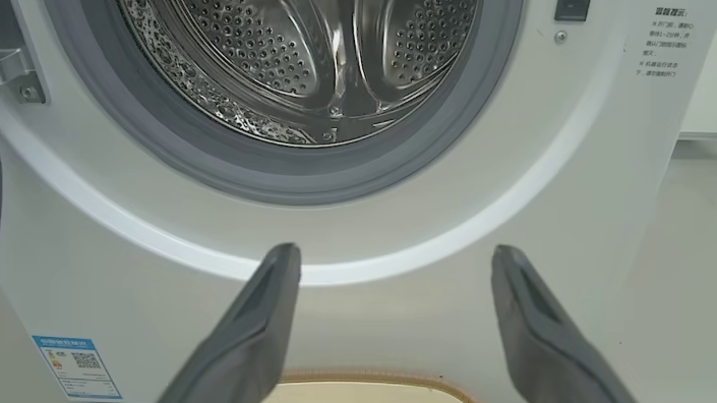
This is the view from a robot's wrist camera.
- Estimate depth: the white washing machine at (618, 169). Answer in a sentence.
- Measured from the camera, the white washing machine at (618, 169) is 36.9 cm away.
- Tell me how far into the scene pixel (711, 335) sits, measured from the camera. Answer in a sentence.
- The depth at pixel (711, 335) is 67.6 cm.
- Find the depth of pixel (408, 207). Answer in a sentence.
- The camera sees pixel (408, 207) at a depth of 42.8 cm.
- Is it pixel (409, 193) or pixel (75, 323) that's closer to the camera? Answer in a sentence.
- In this photo, of pixel (409, 193) and pixel (75, 323), the one closer to the camera is pixel (409, 193).
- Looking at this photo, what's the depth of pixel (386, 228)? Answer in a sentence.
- Pixel (386, 228) appears at a camera distance of 44.1 cm.
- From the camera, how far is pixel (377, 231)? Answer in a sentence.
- The distance between the lens and pixel (377, 231) is 44.4 cm.
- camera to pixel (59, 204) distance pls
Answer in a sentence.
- The distance from the camera to pixel (59, 204) is 42.5 cm.
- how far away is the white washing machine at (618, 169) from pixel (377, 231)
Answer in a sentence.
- The distance of pixel (377, 231) from the white washing machine at (618, 169) is about 20.2 cm.
